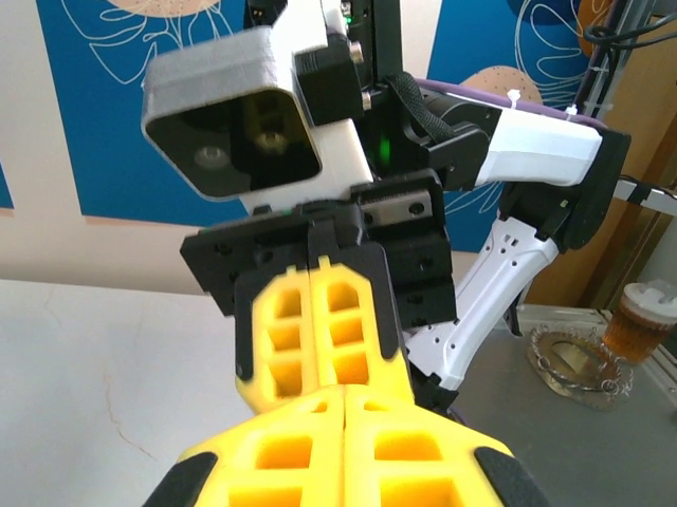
Of the spot at (86, 488) and the spot at (28, 410), the camera is closer to the spot at (86, 488).
The scene depth at the spot at (559, 368) is 69.3 cm.
Along the camera's viewing axis, the spot at (299, 146) is 11.9 cm out.
